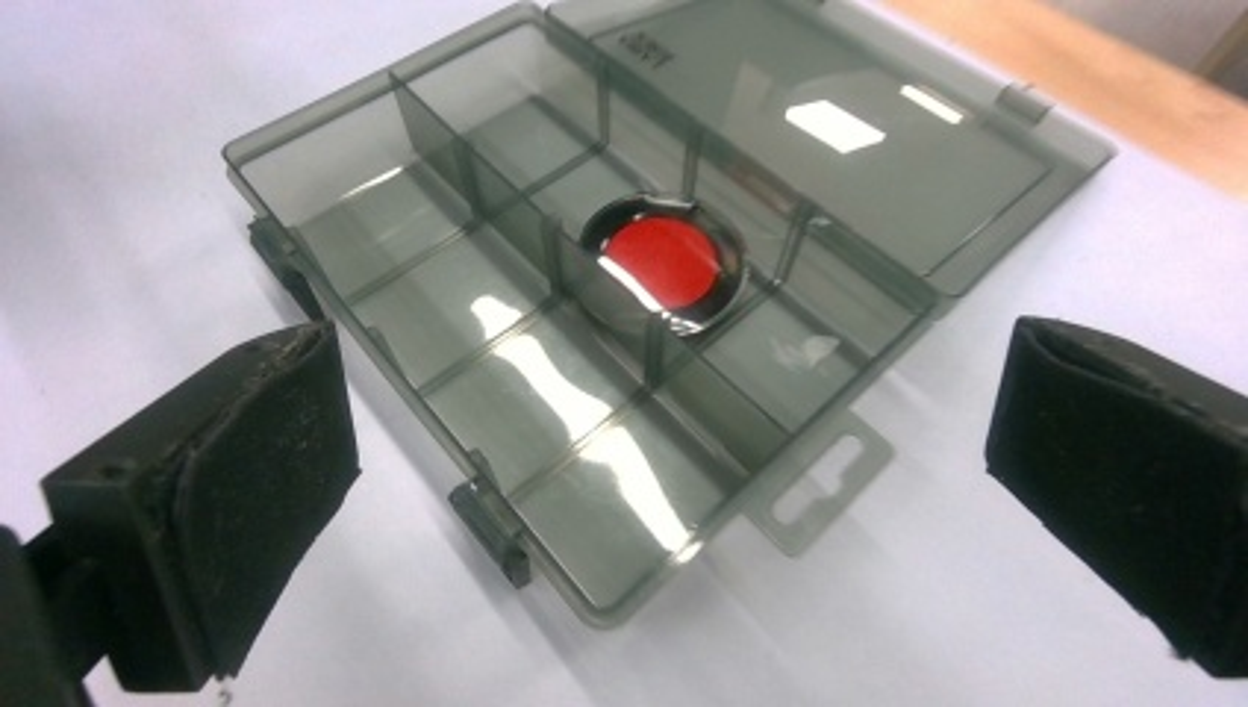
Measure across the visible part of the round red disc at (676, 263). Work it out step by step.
True size ≈ 3.8 cm
Edge pixels: (631, 221), (704, 289)
Size in the image = √((704 − 631)² + (289 − 221)²) = 100 px
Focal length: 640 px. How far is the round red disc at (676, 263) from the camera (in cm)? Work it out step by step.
Distance from the camera = focal length × true size / size in the image = 640 × 3.8 / 100 = 24.3 cm
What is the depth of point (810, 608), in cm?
17.9
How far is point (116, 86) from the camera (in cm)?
29.2
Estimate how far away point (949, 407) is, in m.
0.211
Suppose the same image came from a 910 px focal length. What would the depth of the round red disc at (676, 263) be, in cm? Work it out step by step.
Distance from the camera = focal length × true size / size in the image = 910 × 3.8 / 100 = 34.6 cm
